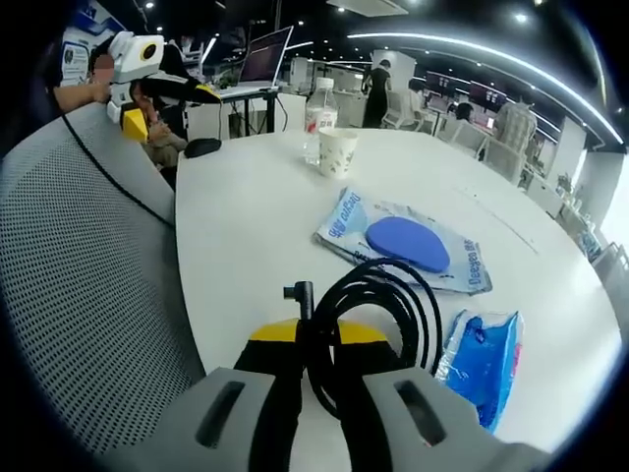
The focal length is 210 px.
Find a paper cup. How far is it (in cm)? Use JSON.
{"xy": [339, 143], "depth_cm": 31.7}
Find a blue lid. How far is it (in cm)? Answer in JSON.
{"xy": [398, 238], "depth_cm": 23.9}
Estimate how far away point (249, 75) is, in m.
0.64
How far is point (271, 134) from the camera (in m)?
0.57
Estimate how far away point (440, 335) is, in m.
0.15
